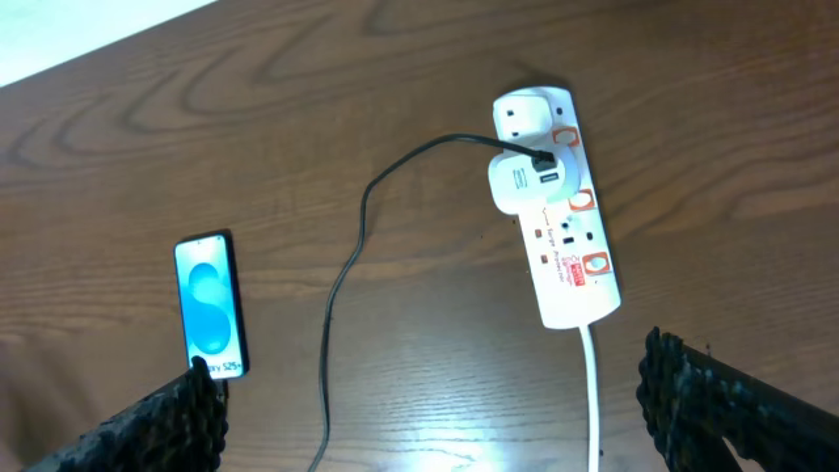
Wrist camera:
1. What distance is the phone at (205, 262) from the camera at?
47.4 centimetres
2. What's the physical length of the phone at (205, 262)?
16.0 centimetres
